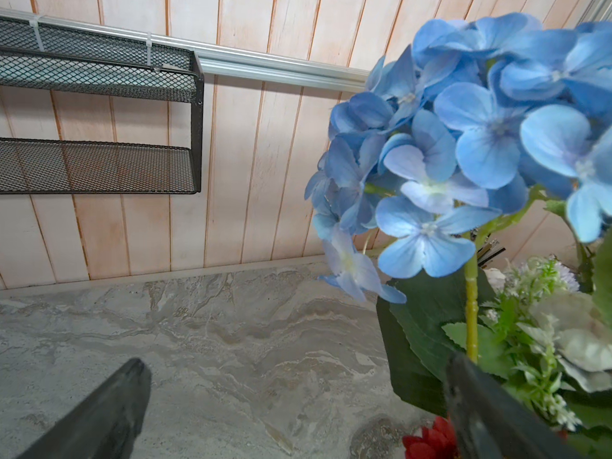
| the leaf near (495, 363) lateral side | Right. |
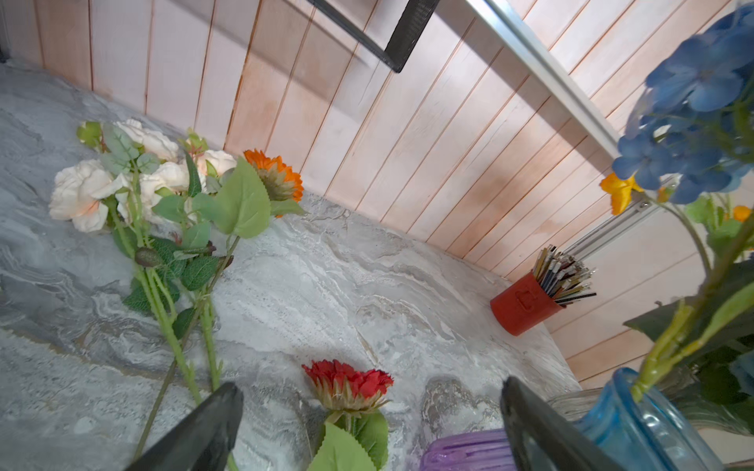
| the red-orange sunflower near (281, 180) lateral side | Left. |
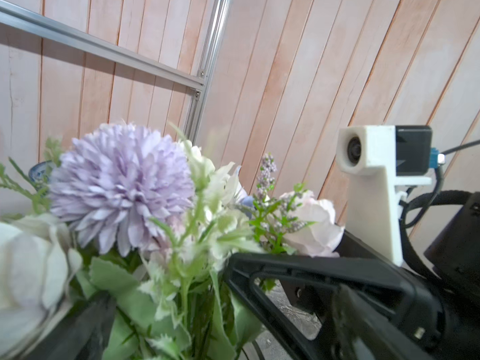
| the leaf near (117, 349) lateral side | Left. |
